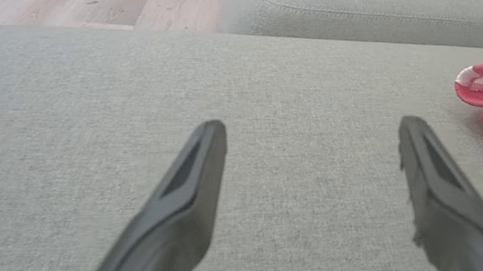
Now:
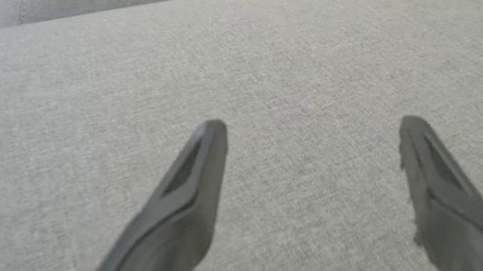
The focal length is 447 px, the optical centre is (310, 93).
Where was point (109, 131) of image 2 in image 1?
[349, 111]
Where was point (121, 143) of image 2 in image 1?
[357, 119]
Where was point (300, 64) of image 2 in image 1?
[462, 104]
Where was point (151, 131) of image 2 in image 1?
[372, 117]
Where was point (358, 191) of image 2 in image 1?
out of view
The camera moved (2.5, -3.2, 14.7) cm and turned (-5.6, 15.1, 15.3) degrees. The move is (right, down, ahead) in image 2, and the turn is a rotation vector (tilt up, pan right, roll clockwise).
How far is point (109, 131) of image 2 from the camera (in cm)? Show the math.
In image 1: (349, 111)
Lens distortion: small
With the camera's turn undone = (349, 111) rotated by (5.6, -15.1, -15.3) degrees = (229, 72)
Disparity in x = 229 − 109 = 120 px
Pixels from centre = 229 − 310 = -81 px
Depth = (focal length × move right − pixels from centre × move ahead) / disparity = (447 × 2.5 − (-81) × 14.7) / 120 = (1117.5 − (-1190.7)) / 120 = 2308.2 / 120 = 19.2 cm
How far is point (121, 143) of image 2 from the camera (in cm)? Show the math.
In image 1: (357, 119)
Lens distortion: small
With the camera's turn undone = (357, 119) rotated by (5.6, -15.1, -15.3) degrees = (239, 78)
Disparity in x = 239 − 121 = 118 px
Pixels from centre = 239 − 310 = -71 px
Depth = (focal length × move right − pixels from centre × move ahead) / disparity = (447 × 2.5 − (-71) × 14.7) / 118 = (1117.5 − (-1043.7)) / 118 = 2161.2 / 118 = 18.3 cm
